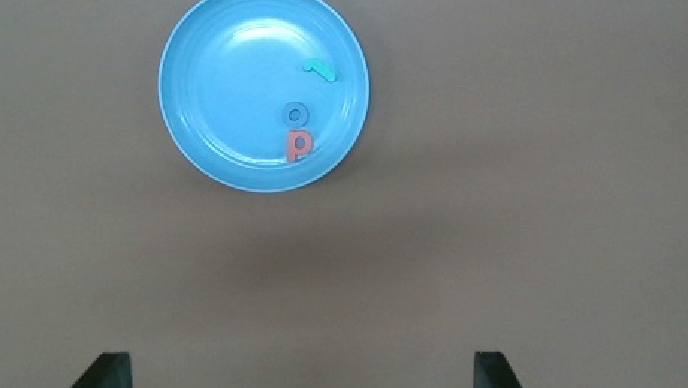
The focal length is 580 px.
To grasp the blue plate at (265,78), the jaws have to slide left.
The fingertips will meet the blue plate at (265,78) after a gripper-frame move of 6.4 cm left, 9.0 cm up and 40.7 cm forward.
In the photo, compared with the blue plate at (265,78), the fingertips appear lower.
